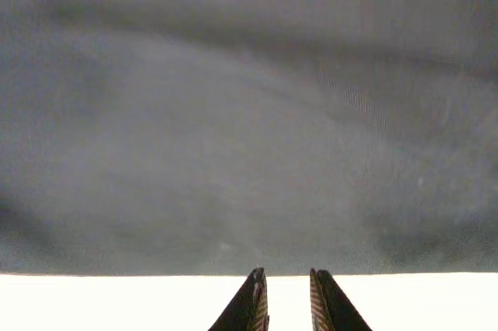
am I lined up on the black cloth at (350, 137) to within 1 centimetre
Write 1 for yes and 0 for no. 0
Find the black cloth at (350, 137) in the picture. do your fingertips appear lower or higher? lower
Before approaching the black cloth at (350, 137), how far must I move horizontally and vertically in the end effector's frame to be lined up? 2.5 centimetres to the right; 2.5 centimetres up
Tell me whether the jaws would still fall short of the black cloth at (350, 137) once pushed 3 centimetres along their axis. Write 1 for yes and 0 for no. 1
